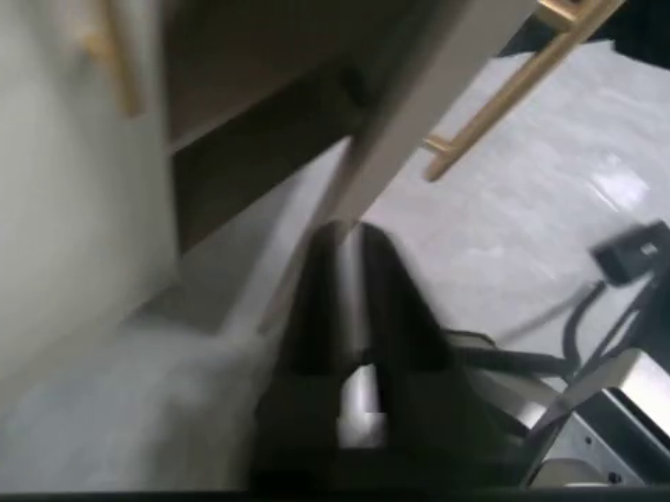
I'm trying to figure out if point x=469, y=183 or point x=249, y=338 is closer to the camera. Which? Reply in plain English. Point x=249, y=338, by the look of it.
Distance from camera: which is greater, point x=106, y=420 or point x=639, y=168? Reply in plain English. The more distant is point x=639, y=168.
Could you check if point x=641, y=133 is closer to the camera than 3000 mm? Yes
